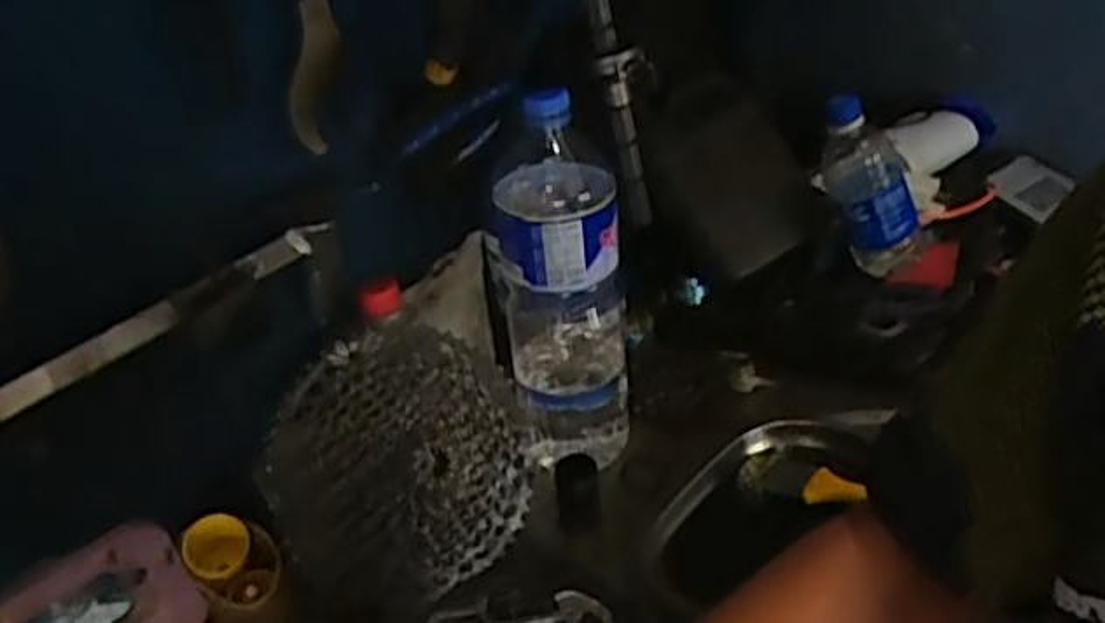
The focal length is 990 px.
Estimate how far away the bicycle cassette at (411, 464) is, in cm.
70.2
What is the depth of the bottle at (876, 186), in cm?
88.5
